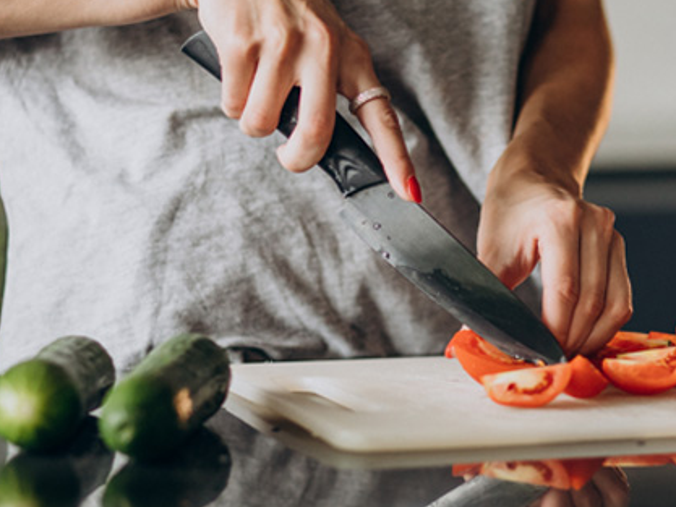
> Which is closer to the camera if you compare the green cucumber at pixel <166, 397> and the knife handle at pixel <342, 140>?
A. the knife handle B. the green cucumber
B.
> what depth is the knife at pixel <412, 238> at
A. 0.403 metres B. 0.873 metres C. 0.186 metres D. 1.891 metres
B.
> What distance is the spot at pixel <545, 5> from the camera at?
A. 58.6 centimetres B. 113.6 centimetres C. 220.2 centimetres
B.
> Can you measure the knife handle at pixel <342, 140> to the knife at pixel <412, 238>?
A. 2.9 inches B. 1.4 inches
A.
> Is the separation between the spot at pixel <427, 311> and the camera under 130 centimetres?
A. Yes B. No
A.
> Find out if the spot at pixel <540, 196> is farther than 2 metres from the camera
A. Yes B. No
B.
